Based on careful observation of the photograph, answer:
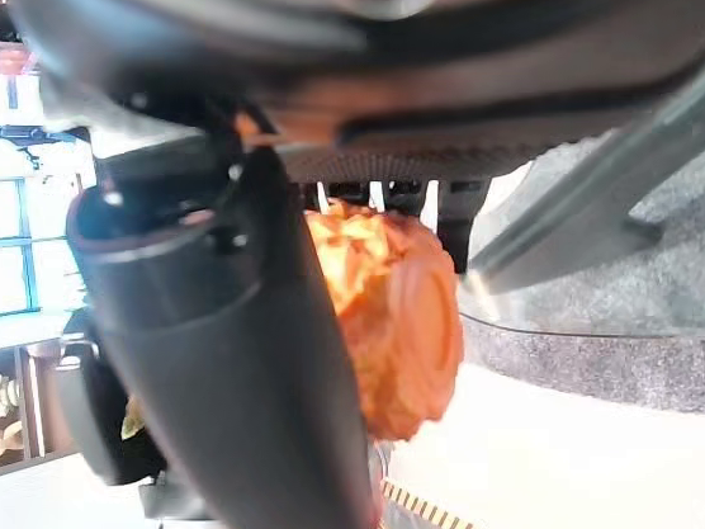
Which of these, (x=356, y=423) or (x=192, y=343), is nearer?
(x=192, y=343)

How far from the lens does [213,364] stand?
65 millimetres

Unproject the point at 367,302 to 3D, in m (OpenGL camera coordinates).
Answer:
(0.004, -0.011, -0.106)

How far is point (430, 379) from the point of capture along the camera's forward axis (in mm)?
108

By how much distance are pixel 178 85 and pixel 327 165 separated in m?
0.030

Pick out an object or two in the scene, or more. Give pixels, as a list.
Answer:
- fruit (392,325)

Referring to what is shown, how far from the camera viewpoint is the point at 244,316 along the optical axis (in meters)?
0.064

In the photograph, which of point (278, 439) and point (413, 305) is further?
point (413, 305)

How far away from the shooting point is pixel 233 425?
0.071 meters

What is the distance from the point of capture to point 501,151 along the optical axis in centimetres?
7.1

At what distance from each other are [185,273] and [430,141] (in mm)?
45

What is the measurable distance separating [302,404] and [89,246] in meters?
0.045

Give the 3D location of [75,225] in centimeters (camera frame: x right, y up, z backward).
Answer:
(-3.9, 0.5, -5.5)

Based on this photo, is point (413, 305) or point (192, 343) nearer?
point (192, 343)

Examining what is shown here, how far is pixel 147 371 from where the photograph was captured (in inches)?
2.50

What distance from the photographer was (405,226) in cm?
12.1

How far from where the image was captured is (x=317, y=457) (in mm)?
79

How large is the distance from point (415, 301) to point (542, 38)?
7.2 centimetres
